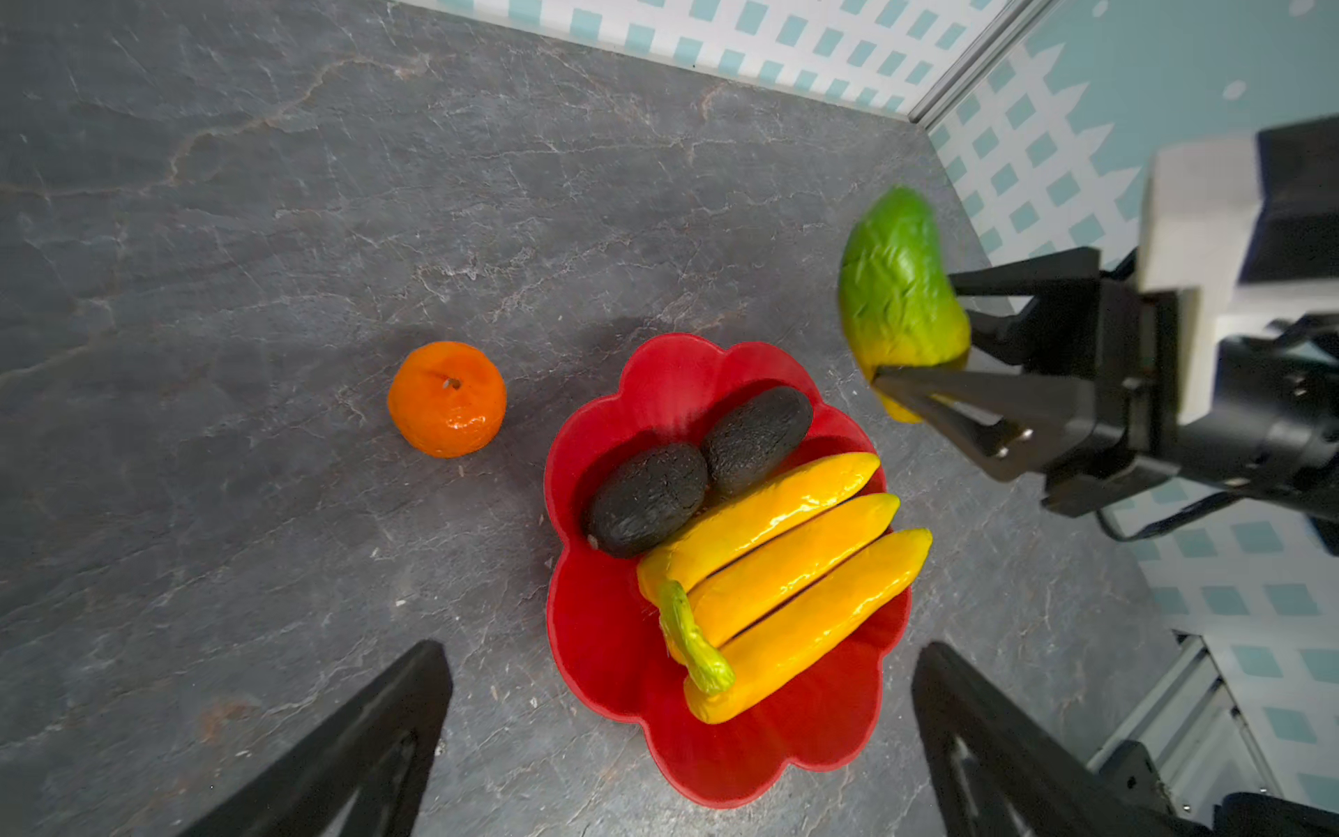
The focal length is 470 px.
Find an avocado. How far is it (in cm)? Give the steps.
Pixel: (648, 498)
Edges: (590, 543), (701, 455)
Apparent size = sqrt((701 - 590)^2 + (543 - 455)^2) = 142 px
Actual size: about 8.6 cm
Distance from the camera = focal length * actual size / apparent size = 470 * 8.6 / 142 = 28.5 cm
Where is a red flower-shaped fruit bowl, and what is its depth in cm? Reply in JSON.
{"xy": [811, 727], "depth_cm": 27.3}
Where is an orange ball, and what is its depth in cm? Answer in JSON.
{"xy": [448, 390], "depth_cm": 25.1}
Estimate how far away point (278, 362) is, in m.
0.26
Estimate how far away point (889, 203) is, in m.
0.20
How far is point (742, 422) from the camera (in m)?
0.32
